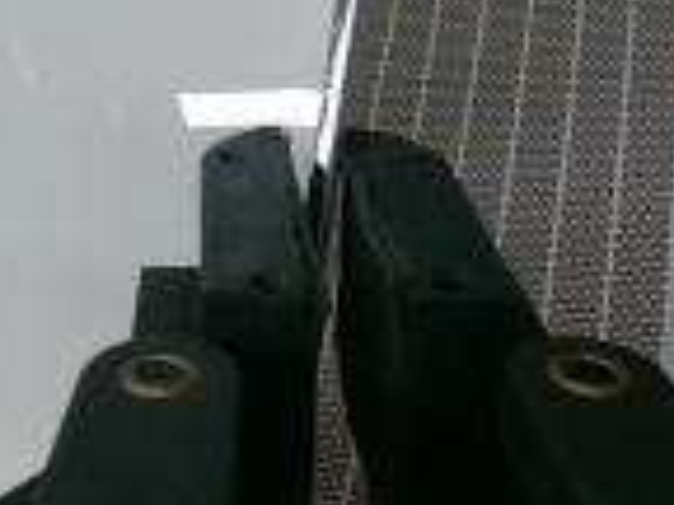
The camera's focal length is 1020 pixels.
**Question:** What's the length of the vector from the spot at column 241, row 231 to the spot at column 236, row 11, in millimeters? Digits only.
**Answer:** 68

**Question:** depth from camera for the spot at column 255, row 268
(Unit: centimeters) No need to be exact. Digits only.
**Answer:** 8

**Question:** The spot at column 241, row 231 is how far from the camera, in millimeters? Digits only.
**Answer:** 85

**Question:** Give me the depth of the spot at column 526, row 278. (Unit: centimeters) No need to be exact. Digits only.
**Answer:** 24

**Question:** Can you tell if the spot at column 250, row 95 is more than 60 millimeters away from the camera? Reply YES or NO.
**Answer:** YES

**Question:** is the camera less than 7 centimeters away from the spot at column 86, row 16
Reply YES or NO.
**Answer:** NO

